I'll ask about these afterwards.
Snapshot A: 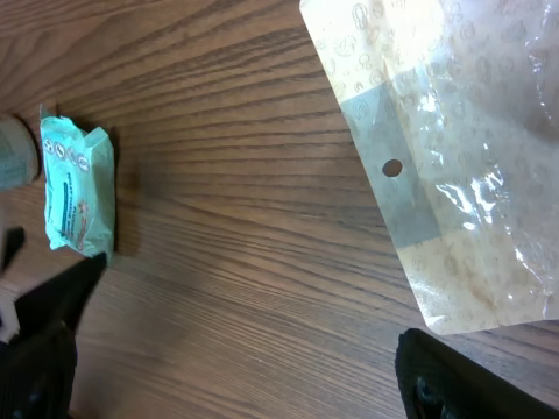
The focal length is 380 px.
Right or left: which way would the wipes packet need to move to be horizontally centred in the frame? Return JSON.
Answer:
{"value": "right"}
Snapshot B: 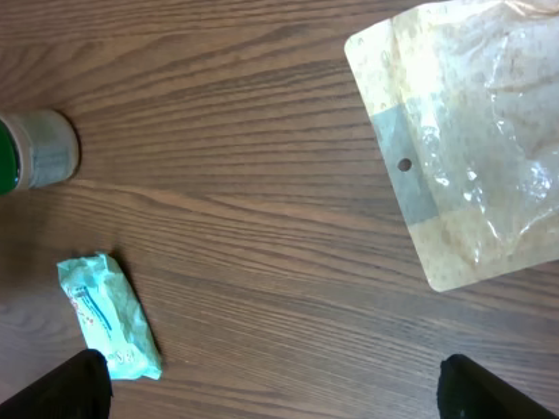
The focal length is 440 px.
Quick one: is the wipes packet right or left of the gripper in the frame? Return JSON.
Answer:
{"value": "left"}
